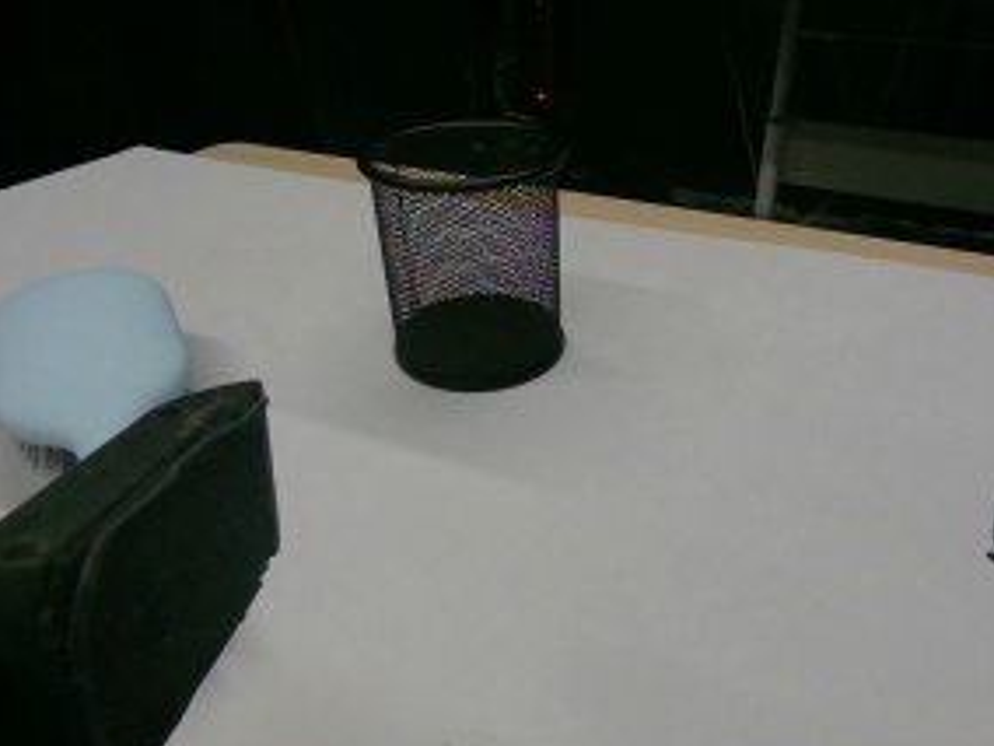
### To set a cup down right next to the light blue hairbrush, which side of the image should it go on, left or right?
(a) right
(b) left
(b)

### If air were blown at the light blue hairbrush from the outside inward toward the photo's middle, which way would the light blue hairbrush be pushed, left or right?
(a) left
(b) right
(b)

